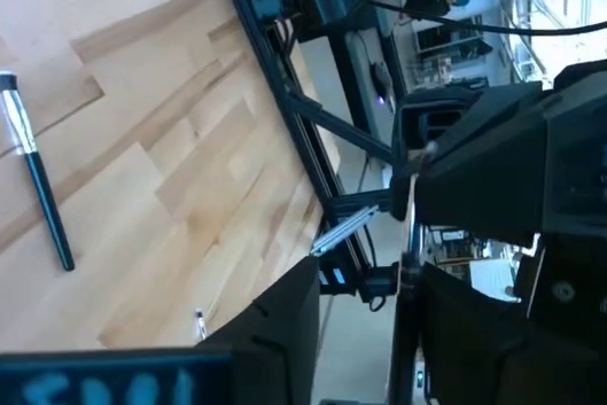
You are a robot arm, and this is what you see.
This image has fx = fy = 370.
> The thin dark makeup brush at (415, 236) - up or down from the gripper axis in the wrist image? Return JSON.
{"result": "up"}
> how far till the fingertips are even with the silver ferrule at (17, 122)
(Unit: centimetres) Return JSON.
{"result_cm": 14.8}
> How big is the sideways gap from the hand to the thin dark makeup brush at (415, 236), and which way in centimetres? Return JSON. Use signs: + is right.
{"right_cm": 1.1}
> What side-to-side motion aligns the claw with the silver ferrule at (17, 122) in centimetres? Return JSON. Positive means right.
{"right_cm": -21.9}
